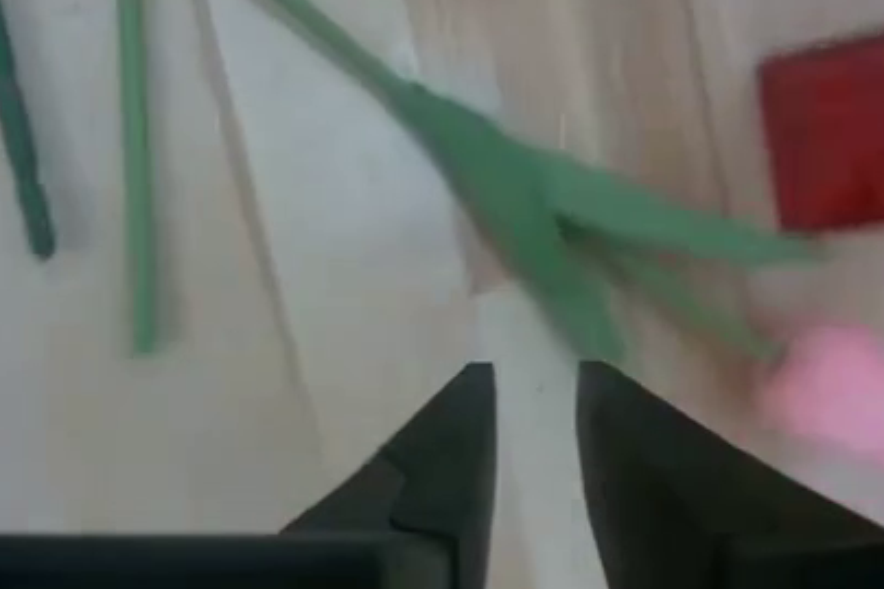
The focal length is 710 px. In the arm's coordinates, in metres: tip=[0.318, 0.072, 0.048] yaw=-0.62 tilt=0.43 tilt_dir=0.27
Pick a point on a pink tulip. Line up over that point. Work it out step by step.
Pink tulip: at (843, 395)
Spot straight below the gripper: (436, 335)
Error right in the picture ~ 0.105 m
Error up in the picture ~ -0.017 m
Picture right, in the arm's axes = (cos(yaw), sin(yaw)) = (cos(-0.62), sin(-0.62)) = (0.814, -0.581)
Picture up, in the arm's axes = (-sin(yaw), cos(yaw)) = (0.581, 0.814)
Move = error right * picture right + error up * picture up = 0.105 * (0.814, -0.581) + (-0.017) * (0.581, 0.814) = (0.076, -0.075) m
Goal = tip + move = (0.318, 0.072) + (0.076, -0.075) = (0.394, -0.003) m
Length of the move = sqrt(0.076**2 + (-0.075)**2) = 0.107 m
Lined up before the move (within 0.02 m)? 0.107 >= 0.02, so no
